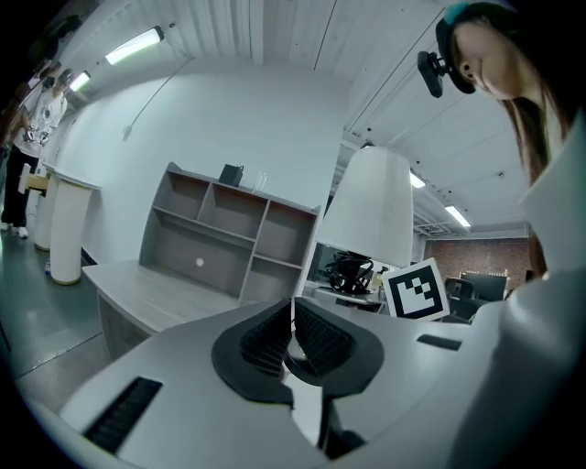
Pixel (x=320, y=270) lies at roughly 3.521 meters from the camera.
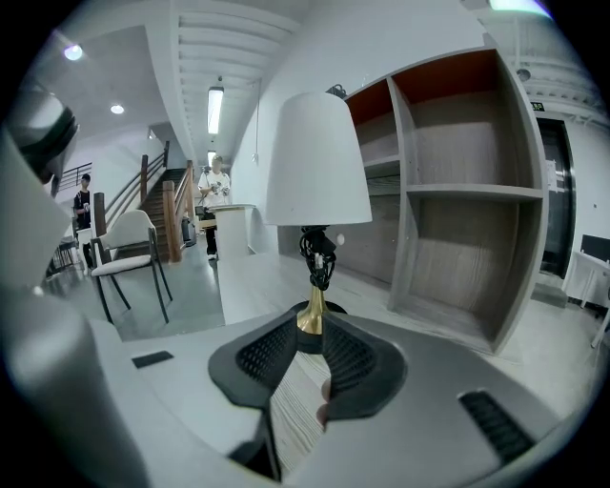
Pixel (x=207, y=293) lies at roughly 1.161 meters from the camera.
